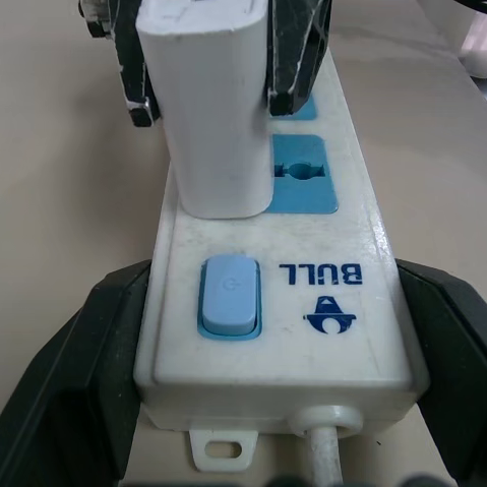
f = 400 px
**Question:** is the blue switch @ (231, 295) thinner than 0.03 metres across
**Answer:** yes

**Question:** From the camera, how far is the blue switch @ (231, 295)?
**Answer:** 8.4 centimetres from the camera.

